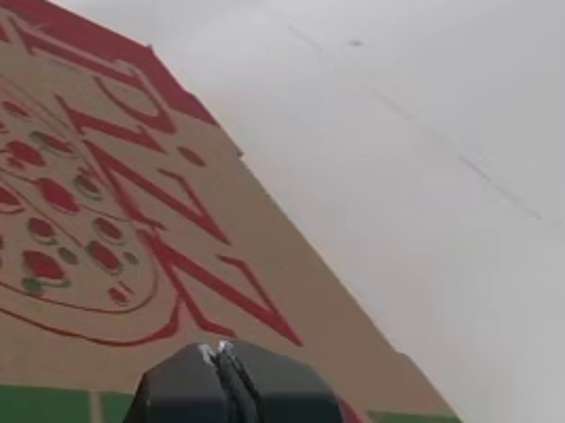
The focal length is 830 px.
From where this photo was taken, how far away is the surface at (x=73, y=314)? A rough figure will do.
The camera is 13 cm from the surface at (x=73, y=314).
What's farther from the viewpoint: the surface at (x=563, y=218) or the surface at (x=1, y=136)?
The surface at (x=563, y=218) is the more distant one.
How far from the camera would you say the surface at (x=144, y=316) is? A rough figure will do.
Its depth is about 14 cm.
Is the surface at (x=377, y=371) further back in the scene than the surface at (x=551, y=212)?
Nope.
